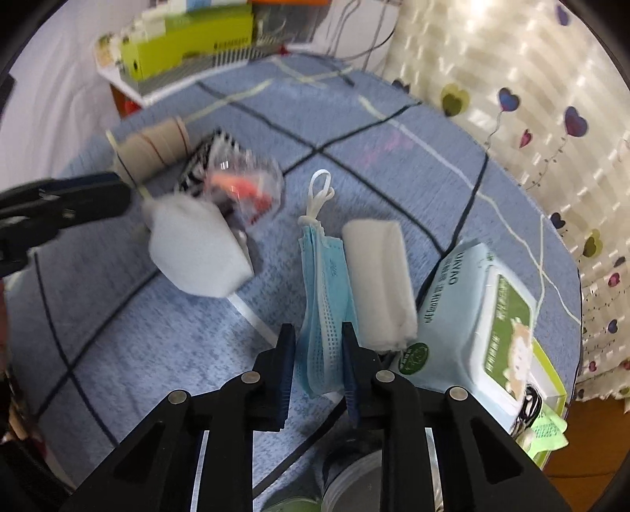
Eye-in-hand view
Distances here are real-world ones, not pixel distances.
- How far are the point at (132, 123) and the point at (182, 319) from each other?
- 29.4 centimeters
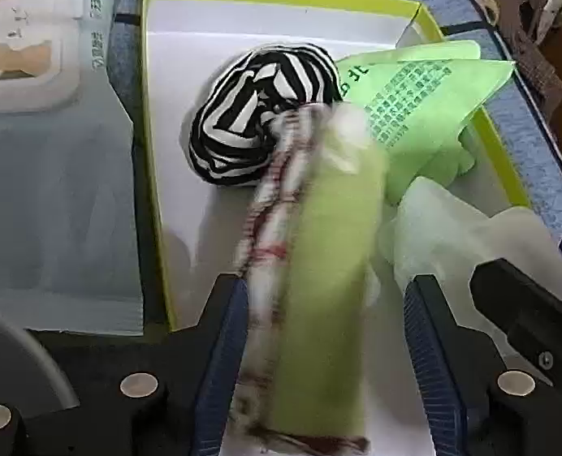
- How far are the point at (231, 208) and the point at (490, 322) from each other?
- 10.6 centimeters
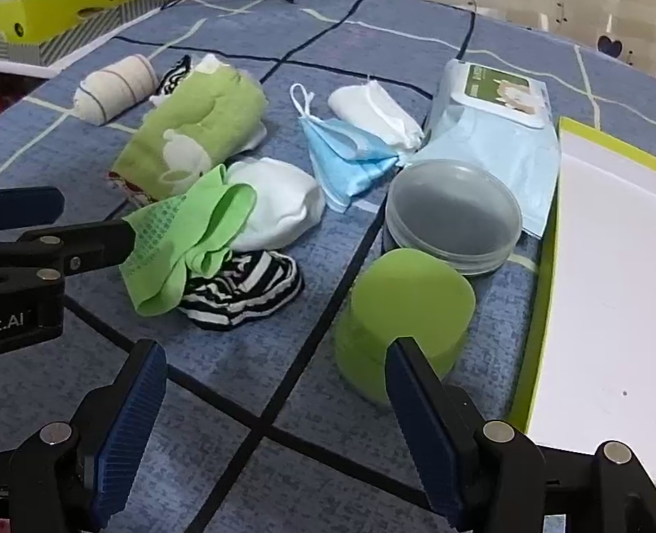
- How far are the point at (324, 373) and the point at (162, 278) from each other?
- 9.8 centimeters
